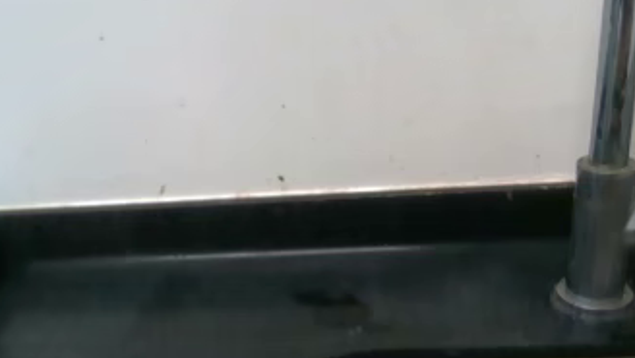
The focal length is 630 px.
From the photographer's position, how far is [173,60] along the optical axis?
19.54 inches

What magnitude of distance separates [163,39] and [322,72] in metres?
0.12

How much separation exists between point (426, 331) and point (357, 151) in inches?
6.72

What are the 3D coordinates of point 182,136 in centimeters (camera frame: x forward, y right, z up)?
(51.3, -10.6, 3.3)

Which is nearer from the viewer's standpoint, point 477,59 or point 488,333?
point 488,333

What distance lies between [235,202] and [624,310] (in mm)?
294

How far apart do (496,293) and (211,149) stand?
247 mm

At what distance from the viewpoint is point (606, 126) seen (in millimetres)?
376

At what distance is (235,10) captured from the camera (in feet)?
1.58

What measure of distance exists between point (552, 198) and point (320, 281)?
0.624 ft

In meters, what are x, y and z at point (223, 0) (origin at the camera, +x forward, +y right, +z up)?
(0.481, -0.068, 0.129)

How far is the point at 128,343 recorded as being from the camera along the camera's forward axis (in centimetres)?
39.9

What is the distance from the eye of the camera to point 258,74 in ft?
1.62

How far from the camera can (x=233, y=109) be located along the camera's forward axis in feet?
1.65

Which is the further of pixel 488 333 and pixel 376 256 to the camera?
pixel 376 256

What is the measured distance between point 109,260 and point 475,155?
0.994 ft

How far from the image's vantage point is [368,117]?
0.50 m

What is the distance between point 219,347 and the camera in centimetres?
38.4

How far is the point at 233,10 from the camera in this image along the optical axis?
482 millimetres

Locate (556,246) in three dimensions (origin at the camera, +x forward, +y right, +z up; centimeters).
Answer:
(47.6, 18.4, -5.2)
